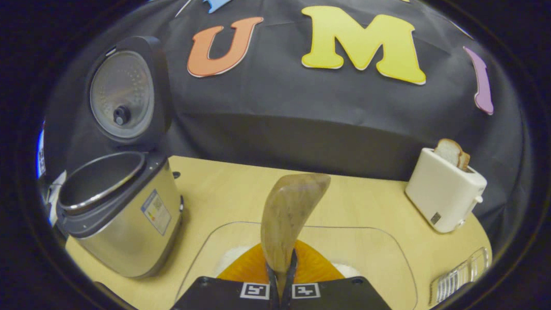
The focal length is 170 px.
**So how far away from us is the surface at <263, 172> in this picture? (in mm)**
Depth: 509 millimetres.

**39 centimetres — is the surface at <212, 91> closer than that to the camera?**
nope

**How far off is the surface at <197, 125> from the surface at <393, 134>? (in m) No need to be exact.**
Around 0.69 metres.

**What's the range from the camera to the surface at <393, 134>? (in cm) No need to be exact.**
Approximately 40 centimetres.

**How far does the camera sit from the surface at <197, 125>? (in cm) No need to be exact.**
Roughly 64 centimetres.

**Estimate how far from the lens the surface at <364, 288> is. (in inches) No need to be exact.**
The camera is 2 inches from the surface at <364, 288>.

